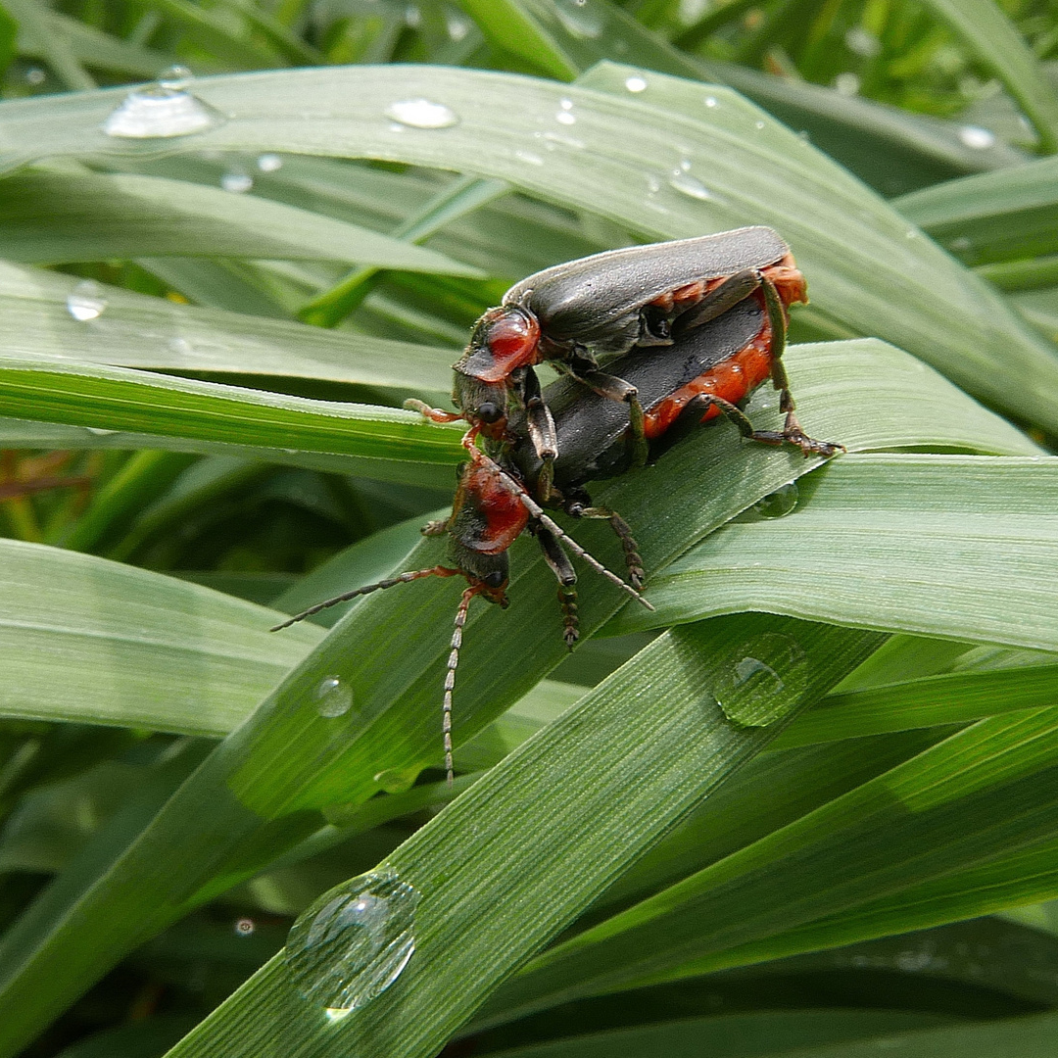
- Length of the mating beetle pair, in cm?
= 2.4
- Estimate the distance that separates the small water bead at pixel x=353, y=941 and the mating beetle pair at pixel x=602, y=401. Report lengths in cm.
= 2.2
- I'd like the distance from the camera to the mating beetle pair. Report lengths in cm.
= 4.7
